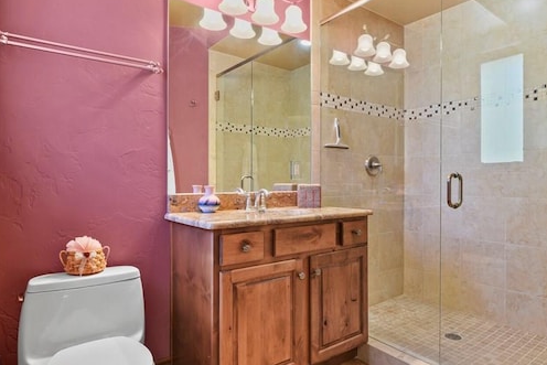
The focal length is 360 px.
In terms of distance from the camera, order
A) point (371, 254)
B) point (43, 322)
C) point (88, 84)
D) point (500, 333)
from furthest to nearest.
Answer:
point (371, 254)
point (500, 333)
point (88, 84)
point (43, 322)

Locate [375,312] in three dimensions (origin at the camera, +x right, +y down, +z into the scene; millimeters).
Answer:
(769, 976, 2670)

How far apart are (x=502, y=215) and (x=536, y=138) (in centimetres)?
57

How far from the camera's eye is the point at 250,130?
231 cm

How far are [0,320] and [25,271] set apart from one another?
0.21 m

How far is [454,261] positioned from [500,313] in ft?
1.50

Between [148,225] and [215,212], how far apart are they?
1.16 ft

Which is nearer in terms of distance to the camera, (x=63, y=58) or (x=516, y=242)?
(x=63, y=58)

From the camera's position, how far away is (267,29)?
2.34 meters

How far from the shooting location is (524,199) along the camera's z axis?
2329 millimetres

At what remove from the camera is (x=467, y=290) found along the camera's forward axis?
2646mm

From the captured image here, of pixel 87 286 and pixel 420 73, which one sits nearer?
pixel 87 286

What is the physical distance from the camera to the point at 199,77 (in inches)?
82.8

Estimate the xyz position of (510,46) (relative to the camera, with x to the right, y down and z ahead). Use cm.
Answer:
(163, -93, 236)

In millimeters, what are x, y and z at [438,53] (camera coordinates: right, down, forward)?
(1321, -1032, 2781)

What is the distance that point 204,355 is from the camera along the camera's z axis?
1.63 m

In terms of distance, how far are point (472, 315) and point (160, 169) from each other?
7.84 ft

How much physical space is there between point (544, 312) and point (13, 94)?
3.17 m

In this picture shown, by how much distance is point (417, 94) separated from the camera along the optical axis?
2.92 meters

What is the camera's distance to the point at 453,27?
2.61m

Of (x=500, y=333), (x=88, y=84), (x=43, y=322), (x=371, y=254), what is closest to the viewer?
(x=43, y=322)

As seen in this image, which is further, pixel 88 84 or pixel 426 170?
pixel 426 170

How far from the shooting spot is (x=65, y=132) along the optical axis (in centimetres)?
173
